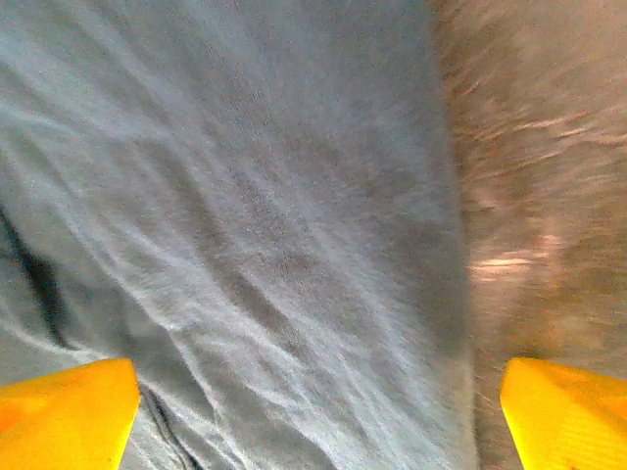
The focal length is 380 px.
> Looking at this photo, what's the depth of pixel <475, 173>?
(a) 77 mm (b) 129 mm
a
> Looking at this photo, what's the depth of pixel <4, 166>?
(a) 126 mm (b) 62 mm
a
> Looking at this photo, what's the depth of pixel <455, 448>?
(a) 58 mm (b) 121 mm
b
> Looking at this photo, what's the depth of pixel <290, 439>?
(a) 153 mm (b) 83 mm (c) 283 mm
a
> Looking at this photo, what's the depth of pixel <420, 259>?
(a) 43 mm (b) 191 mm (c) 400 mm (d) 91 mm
d
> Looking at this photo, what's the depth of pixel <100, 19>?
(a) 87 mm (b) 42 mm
a
